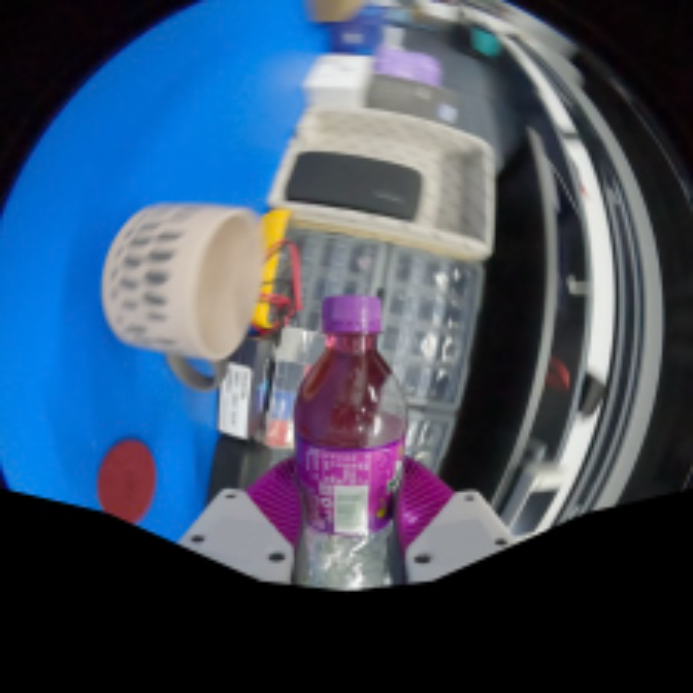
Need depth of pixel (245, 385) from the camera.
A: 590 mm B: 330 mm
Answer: B
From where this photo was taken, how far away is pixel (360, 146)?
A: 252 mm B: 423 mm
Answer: B
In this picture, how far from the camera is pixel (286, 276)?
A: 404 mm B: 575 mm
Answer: A
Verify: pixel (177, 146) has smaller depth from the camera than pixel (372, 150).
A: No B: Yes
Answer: B
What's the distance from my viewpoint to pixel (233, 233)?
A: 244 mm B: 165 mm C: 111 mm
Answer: B
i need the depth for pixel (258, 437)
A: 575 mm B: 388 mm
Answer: B
